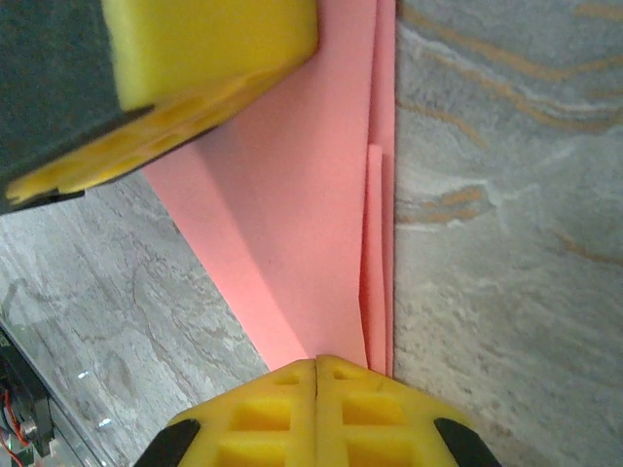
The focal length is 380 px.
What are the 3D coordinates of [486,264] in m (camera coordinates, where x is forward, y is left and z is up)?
(0.066, -0.030, -0.005)

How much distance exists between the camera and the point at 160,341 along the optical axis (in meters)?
0.151

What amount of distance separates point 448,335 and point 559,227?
2.8cm

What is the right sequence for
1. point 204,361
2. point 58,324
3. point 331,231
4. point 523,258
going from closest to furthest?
point 523,258
point 331,231
point 204,361
point 58,324

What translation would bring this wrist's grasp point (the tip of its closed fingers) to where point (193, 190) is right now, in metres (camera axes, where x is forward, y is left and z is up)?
(0.020, 0.037, 0.048)

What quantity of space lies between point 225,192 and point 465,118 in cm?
6.4

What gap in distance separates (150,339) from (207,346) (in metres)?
0.041

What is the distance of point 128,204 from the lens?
0.471 feet

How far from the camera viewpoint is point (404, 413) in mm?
66

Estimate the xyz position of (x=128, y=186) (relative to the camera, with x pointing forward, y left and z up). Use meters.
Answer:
(0.140, 0.068, 0.018)

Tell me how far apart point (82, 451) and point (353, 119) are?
1.018 ft

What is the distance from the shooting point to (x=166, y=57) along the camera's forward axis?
5.1 centimetres

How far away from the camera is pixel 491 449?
2.84 inches

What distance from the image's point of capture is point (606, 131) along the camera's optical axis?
52mm

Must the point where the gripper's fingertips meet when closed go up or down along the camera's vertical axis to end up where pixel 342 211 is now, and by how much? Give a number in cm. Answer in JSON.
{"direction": "up", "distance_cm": 4.0}

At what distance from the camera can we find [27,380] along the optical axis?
0.302 m

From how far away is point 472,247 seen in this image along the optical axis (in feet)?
0.218

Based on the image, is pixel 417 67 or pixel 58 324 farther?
pixel 58 324

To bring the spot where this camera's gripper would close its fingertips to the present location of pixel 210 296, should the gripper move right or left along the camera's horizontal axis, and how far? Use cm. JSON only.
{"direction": "left", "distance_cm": 3.4}

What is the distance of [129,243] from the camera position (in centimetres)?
14.9

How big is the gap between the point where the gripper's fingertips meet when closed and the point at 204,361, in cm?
5.6

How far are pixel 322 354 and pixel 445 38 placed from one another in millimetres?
71

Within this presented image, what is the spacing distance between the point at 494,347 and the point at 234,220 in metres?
0.069

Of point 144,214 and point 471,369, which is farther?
point 144,214

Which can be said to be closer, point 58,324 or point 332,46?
point 332,46

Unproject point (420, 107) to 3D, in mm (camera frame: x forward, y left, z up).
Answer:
(67, -19, 22)

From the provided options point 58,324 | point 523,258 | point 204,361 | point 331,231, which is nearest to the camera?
point 523,258
